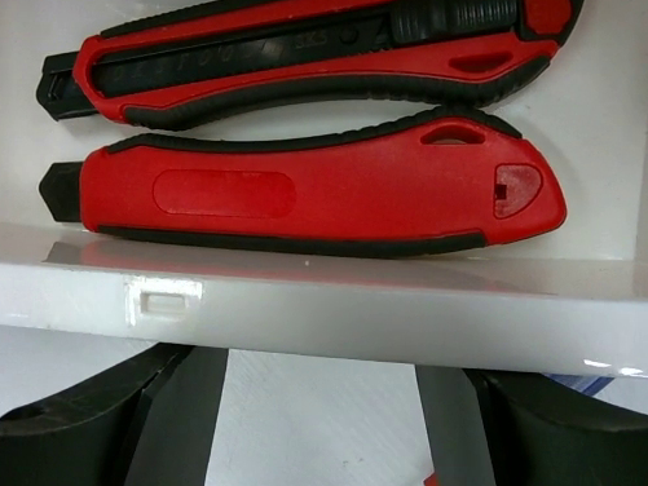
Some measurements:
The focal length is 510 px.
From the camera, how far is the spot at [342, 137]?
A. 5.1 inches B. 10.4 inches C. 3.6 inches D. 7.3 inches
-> A
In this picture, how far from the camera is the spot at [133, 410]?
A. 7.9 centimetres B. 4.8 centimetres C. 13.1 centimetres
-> A
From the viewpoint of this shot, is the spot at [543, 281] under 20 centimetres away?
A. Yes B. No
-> A
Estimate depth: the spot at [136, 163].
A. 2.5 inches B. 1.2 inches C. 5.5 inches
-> C
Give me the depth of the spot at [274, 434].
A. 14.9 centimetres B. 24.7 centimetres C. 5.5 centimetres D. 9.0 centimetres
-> B
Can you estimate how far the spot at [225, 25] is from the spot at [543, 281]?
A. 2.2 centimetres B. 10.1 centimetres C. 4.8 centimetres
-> B
